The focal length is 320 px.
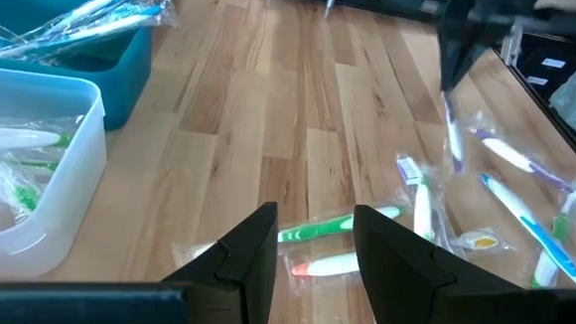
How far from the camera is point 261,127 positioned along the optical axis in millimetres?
341

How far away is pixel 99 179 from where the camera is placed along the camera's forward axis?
0.260 m

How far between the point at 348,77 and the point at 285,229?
10.26 inches

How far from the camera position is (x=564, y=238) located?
0.313 metres

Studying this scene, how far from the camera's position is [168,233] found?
0.795 ft

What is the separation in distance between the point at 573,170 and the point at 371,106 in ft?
0.867

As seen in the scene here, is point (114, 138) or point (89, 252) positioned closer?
point (89, 252)

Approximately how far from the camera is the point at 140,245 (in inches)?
9.13

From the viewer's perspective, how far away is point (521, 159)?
0.393 m

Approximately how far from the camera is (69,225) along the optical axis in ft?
0.685

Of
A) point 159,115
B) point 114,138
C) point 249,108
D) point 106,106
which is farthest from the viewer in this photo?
point 249,108

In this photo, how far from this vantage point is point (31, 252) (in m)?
0.178

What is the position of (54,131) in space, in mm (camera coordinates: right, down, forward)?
(-163, -21, 222)

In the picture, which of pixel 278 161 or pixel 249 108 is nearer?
pixel 278 161

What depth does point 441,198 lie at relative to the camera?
0.320 m

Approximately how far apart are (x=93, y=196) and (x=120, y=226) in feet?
0.120

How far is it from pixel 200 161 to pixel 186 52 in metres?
0.184

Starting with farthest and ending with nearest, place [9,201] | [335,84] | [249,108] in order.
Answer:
[335,84] → [249,108] → [9,201]

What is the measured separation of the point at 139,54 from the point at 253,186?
0.163 meters

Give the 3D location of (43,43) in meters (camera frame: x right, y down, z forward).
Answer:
(-0.213, -0.104, 0.280)

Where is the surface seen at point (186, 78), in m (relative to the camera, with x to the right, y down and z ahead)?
(-0.118, -0.097, 0.373)

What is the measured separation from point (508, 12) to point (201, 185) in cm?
33.5

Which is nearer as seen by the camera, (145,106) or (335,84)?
(145,106)
